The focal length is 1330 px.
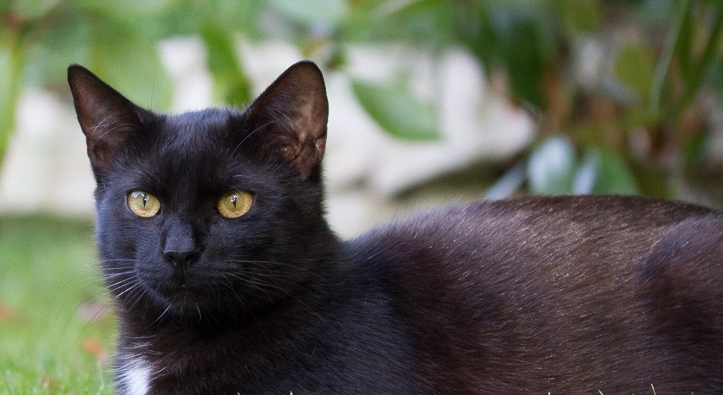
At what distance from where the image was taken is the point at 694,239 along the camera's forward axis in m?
2.59

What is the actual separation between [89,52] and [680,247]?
5.32 ft

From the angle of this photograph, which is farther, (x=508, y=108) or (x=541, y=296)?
(x=508, y=108)

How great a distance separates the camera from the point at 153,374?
94.6 inches

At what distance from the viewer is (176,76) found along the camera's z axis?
5.51 metres

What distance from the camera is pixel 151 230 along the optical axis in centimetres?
240

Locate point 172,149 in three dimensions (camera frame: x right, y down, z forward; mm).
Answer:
(-348, -90, 2431)

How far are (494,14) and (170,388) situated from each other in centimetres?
189

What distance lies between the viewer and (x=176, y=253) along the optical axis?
7.56 ft

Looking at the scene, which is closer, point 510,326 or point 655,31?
point 510,326

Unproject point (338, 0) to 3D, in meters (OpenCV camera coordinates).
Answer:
(-0.06, -0.49, 3.29)

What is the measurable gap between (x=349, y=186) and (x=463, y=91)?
588 mm

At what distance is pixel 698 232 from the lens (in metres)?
2.61

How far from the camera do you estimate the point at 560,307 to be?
2497 mm

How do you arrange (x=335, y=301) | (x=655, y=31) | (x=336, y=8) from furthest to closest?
(x=655, y=31)
(x=336, y=8)
(x=335, y=301)

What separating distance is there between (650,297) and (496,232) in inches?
12.3

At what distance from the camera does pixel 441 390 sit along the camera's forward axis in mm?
2392

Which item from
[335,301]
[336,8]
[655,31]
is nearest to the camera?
[335,301]

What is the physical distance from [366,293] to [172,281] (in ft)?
1.21

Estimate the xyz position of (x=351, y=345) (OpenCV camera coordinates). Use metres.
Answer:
(-0.02, 0.26, 2.37)

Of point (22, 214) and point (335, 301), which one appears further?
point (22, 214)

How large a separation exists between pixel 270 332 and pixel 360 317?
165mm

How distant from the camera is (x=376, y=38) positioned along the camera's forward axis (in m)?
5.63
